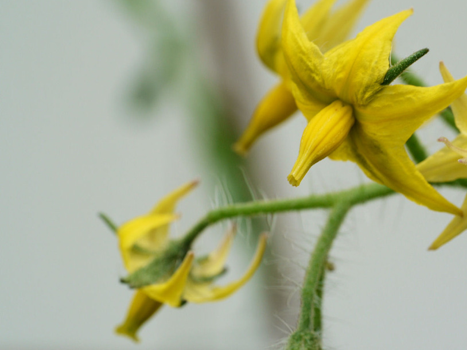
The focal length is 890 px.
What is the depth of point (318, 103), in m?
0.072
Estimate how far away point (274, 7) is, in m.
0.084
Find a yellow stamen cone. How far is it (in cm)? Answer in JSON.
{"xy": [322, 137], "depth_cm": 6.7}
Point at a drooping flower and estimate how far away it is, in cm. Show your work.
Pixel: (361, 106)
Edge pixels: (285, 7), (449, 212)
Span in the image = √((449 − 285)² + (212 − 7)²) = 263 px
Real span ≈ 2.0 cm
Distance from the camera = focal length × real span / span in the image = 890 × 2.0 / 263 = 6.8 cm
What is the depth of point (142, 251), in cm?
8.7
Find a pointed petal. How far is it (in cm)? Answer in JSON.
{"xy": [407, 108], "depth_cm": 6.4}
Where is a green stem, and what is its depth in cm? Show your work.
Pixel: (287, 206)
Edge pixels: (181, 240), (393, 190)
Span in the image = √((393 − 181)² + (240 − 190)²) = 218 px
Real span ≈ 2.0 cm
Distance from the camera = focal length × real span / span in the image = 890 × 2.0 / 218 = 8.2 cm
